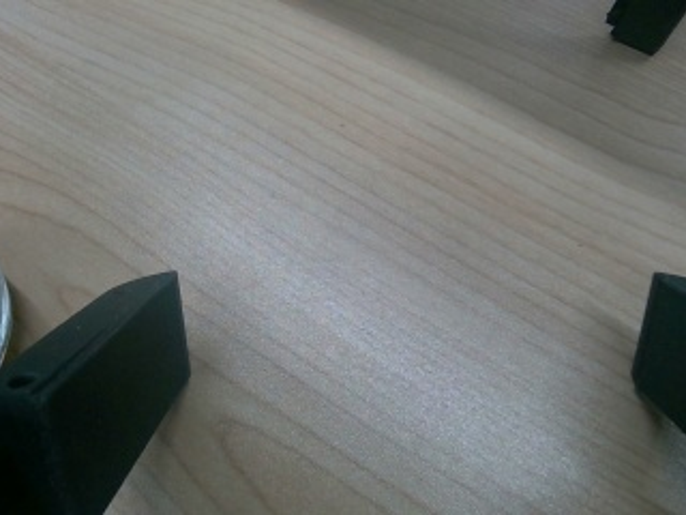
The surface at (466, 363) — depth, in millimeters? approx. 101 millimeters
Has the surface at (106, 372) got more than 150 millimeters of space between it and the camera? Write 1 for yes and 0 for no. 0
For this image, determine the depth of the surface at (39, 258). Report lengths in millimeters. approx. 120 millimeters
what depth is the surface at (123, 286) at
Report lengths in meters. approx. 0.080 meters
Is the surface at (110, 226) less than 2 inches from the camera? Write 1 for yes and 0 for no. 0
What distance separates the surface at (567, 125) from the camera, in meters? approx. 0.130 meters
